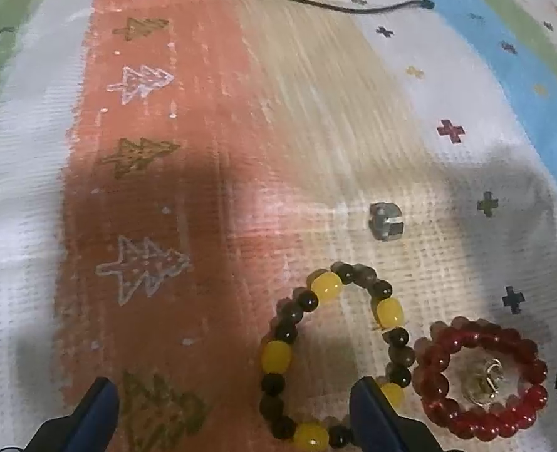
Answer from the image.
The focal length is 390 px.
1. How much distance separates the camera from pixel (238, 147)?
0.205 meters
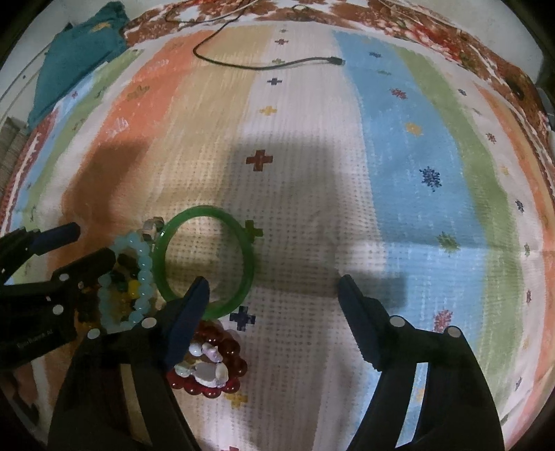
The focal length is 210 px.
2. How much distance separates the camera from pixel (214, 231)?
0.138 meters
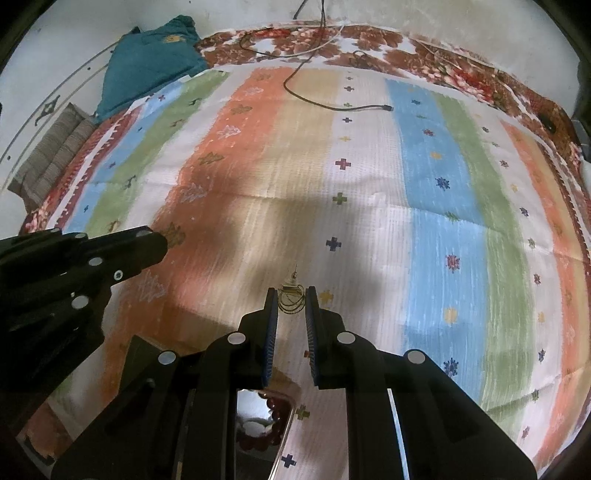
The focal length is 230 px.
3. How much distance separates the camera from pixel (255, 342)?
0.079 meters
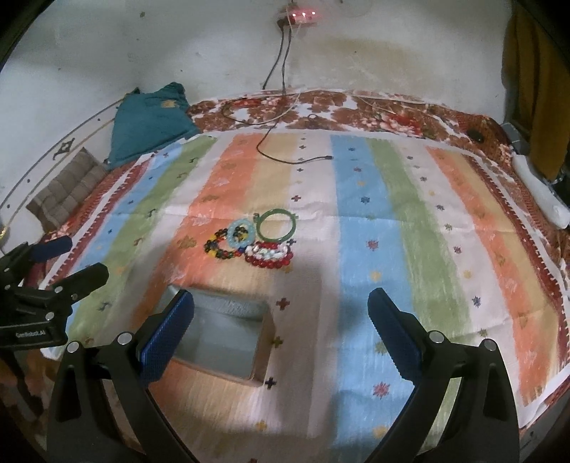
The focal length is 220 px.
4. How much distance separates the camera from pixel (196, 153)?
0.637 meters
